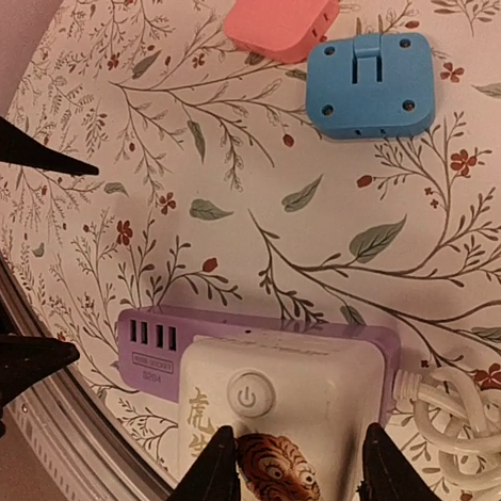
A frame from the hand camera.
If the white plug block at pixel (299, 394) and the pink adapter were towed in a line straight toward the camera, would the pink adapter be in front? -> no
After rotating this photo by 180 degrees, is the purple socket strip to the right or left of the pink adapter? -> right
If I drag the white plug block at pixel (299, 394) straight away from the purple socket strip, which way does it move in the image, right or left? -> right
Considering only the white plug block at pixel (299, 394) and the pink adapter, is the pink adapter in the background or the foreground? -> the background
